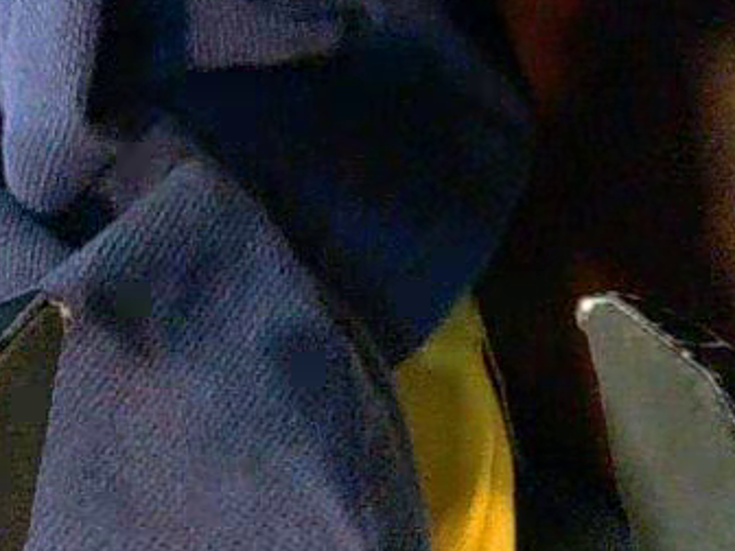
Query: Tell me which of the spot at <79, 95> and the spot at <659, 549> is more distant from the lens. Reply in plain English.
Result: Of the pair the spot at <79, 95> and the spot at <659, 549>, the one farther out is the spot at <79, 95>.
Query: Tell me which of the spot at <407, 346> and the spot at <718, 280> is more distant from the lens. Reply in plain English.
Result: Of the pair the spot at <407, 346> and the spot at <718, 280>, the one farther out is the spot at <718, 280>.
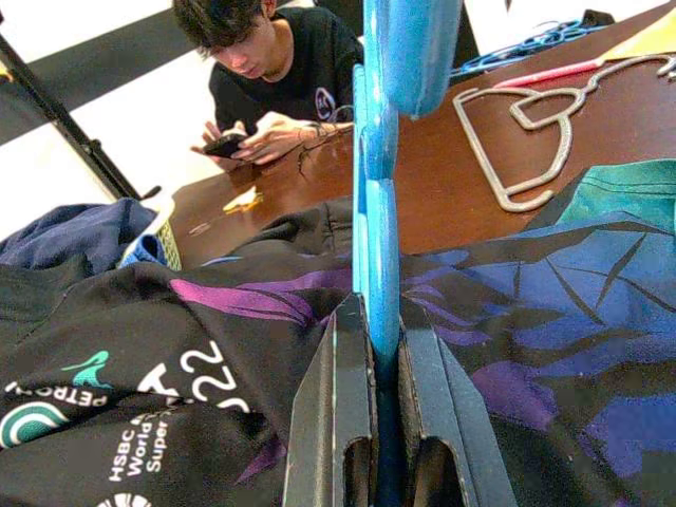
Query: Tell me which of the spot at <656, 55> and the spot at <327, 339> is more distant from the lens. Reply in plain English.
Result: Of the pair the spot at <656, 55> and the spot at <327, 339>, the one farther out is the spot at <656, 55>.
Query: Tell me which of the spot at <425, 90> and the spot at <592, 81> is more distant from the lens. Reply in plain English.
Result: Of the pair the spot at <425, 90> and the spot at <592, 81>, the one farther out is the spot at <592, 81>.
